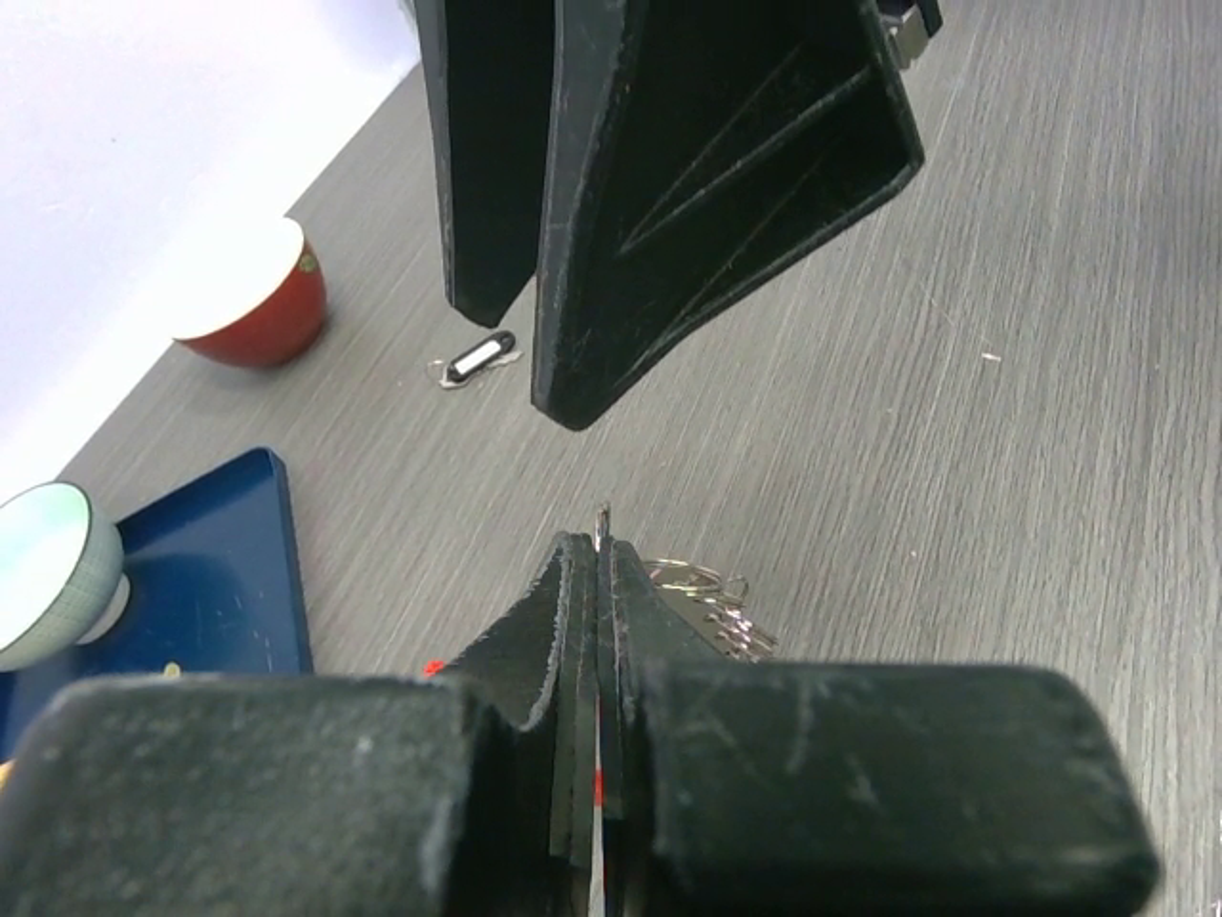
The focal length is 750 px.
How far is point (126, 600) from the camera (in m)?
0.45
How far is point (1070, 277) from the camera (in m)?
0.36
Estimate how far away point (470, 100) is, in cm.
14.9
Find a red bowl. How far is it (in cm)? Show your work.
Pixel: (256, 310)
Endpoints: (177, 340), (319, 270)
Apparent size = sqrt((319 - 177)**2 + (340 - 270)**2) = 158 px
Real size ~ 10.2 cm
Distance = focal length * real size / apparent size = 750 * 10.2 / 158 = 48.4 cm
